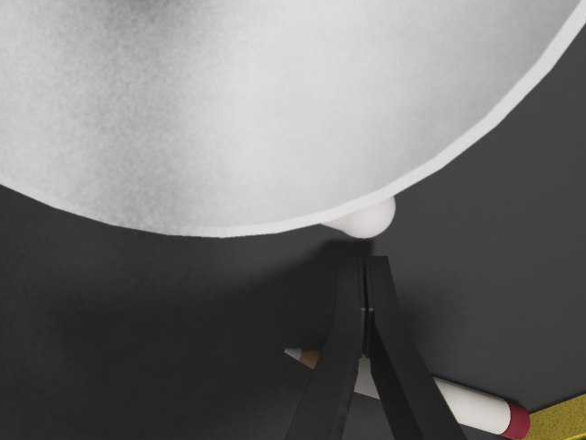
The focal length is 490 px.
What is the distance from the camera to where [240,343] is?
0.710 ft

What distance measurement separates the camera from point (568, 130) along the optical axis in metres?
0.141

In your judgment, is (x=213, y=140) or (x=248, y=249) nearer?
(x=213, y=140)

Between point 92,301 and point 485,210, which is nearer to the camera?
point 485,210

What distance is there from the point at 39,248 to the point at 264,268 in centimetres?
8.6

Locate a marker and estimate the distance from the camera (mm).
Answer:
(457, 396), 213 mm

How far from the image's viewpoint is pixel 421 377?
0.123m

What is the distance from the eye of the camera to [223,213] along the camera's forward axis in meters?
0.116

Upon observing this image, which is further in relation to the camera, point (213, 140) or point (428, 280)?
point (428, 280)

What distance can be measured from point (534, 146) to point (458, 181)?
2.4 cm

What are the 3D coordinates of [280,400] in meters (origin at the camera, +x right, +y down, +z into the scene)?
(-0.006, 0.090, 0.244)

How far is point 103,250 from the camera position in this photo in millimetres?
186

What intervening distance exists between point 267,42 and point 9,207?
0.115m

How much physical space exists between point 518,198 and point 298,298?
0.295 ft

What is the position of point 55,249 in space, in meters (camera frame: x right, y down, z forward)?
(-0.090, 0.011, 0.187)

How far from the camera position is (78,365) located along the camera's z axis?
0.773 ft

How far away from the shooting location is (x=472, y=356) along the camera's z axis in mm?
212

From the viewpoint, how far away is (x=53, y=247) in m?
0.186
